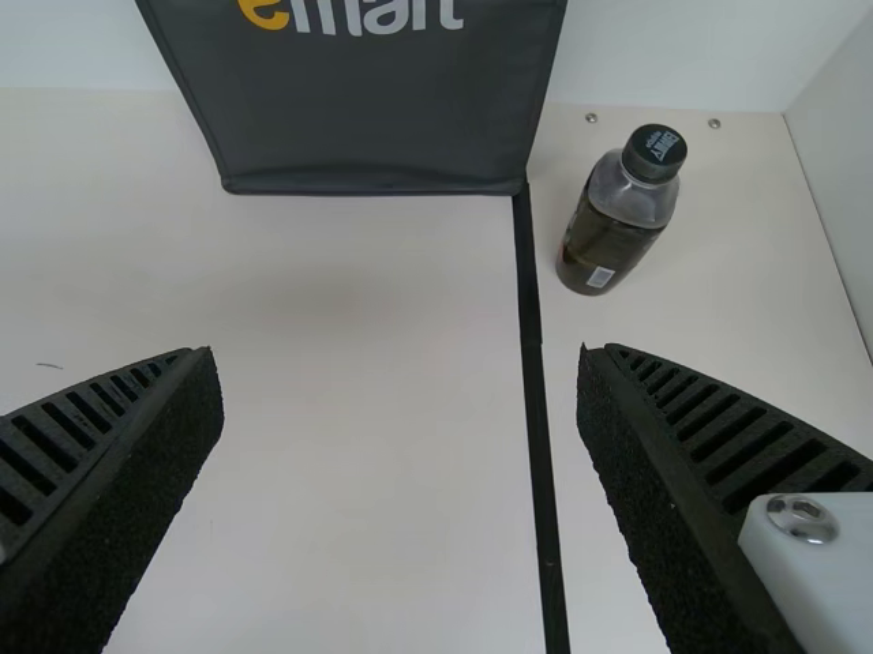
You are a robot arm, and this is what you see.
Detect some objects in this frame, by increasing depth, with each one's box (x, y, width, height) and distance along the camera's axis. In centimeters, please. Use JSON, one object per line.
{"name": "dark plastic bottle", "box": [557, 124, 130, 172], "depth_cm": 37.6}
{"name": "black emart bag", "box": [136, 0, 430, 195], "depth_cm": 41.6}

